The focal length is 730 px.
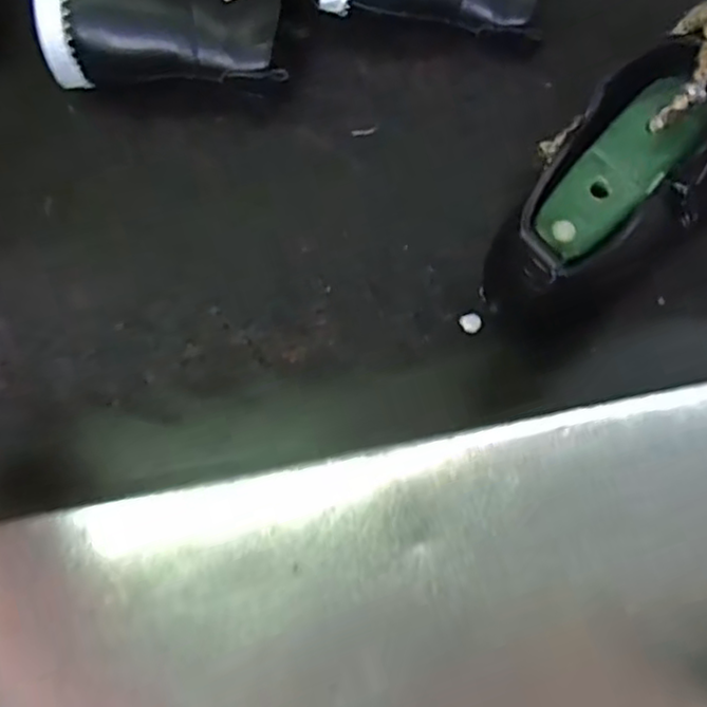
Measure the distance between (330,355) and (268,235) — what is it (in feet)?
0.284

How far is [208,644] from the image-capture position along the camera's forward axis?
0.322 metres

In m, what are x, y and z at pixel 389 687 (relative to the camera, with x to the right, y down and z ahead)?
(0.016, 0.141, 0.311)

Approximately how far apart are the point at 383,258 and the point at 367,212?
0.032 metres

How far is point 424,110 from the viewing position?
0.474m

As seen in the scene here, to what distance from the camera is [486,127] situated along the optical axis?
46.3 centimetres

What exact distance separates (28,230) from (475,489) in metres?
0.308

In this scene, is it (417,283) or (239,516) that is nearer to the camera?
(239,516)

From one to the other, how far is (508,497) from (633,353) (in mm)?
136

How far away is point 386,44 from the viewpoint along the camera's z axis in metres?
0.501

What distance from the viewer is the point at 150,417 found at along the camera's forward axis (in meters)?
0.406

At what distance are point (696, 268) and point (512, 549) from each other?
205 mm

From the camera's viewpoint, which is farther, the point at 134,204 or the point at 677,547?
the point at 134,204

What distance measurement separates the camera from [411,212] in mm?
444

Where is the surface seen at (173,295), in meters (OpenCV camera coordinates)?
(-0.103, -0.034, 0.436)

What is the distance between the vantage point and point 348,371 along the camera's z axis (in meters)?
0.409

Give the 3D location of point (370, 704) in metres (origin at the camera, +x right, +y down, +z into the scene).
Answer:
(0.008, 0.147, 0.309)

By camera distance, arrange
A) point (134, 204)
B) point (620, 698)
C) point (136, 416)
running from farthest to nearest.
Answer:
1. point (134, 204)
2. point (136, 416)
3. point (620, 698)

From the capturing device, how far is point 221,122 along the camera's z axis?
474 mm

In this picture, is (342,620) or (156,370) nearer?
(342,620)

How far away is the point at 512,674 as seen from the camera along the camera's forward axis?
0.313m

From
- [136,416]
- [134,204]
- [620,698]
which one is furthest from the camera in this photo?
[134,204]

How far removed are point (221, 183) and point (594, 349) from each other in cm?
24.5
